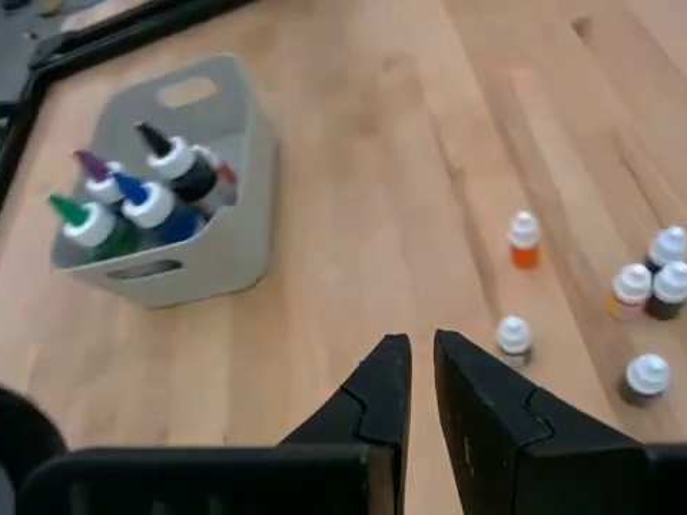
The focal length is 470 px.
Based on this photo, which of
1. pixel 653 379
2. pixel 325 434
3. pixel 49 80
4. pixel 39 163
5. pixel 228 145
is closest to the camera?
pixel 325 434

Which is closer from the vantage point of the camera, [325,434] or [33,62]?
[325,434]

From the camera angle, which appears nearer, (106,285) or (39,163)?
(106,285)

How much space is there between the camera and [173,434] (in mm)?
328

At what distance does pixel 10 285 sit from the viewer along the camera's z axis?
47.5 cm

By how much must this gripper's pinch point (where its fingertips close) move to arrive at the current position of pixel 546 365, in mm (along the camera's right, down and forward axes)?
(102, 43, 155)

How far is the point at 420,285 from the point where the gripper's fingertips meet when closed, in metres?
0.214

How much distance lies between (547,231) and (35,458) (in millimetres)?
328

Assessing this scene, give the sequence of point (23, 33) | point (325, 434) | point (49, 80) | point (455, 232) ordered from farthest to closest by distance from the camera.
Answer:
point (23, 33), point (49, 80), point (455, 232), point (325, 434)

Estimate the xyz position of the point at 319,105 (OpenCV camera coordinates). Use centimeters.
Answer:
(-2.2, -14.8, 45.3)

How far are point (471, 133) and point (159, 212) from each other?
0.244 m

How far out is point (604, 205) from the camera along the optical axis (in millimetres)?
300

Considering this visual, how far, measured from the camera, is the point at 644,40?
35.7cm

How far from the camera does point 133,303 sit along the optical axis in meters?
0.404

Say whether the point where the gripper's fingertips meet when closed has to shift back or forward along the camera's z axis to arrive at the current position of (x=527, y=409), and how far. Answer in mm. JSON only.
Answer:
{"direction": "back", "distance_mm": 43}

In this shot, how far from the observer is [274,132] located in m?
0.447

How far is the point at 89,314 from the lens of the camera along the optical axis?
41.6 cm

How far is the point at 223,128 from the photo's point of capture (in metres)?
0.461

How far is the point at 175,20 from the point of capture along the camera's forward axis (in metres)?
0.619

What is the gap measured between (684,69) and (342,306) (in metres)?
0.313

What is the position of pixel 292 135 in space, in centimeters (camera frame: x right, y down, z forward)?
(-4.7, -11.6, 44.5)

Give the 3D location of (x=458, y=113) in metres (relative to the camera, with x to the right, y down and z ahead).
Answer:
(0.098, -0.121, 0.387)

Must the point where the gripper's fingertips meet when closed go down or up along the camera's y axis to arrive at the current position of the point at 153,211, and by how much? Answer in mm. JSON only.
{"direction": "up", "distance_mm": 52}

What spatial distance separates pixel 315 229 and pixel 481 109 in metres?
0.171

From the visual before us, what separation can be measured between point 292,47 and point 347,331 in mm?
351

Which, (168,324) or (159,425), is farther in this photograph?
(168,324)

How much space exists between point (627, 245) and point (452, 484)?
0.182 meters
